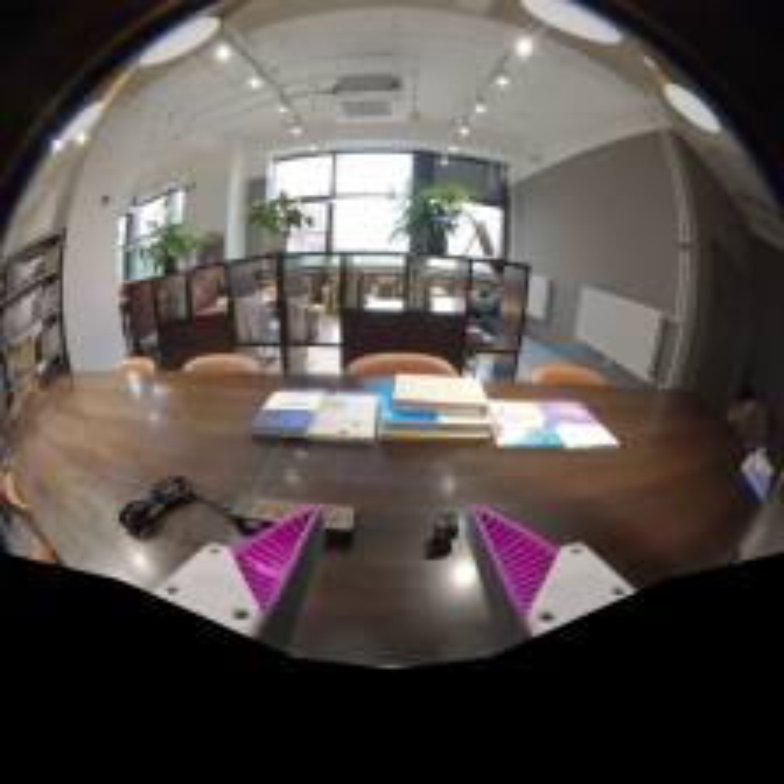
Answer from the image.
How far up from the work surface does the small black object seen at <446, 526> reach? Around 0.049 meters.
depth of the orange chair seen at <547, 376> Around 1.153 meters.
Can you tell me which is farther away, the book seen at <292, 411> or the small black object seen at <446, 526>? The book.
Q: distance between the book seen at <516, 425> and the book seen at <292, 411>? Around 0.600 meters.
